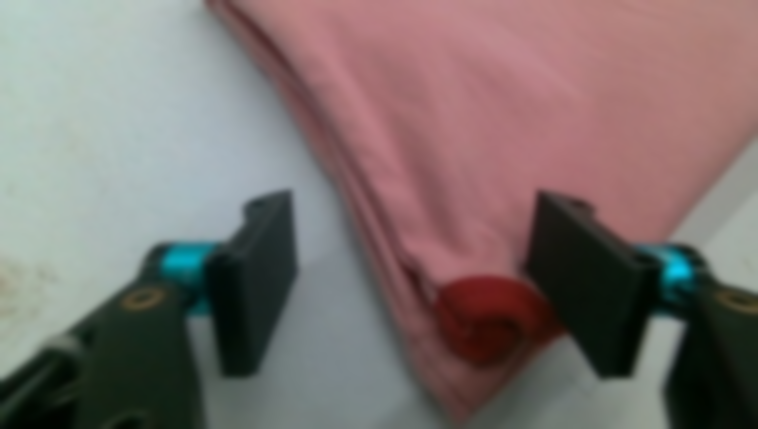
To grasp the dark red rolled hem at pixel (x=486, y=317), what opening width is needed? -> approx. 23 millimeters
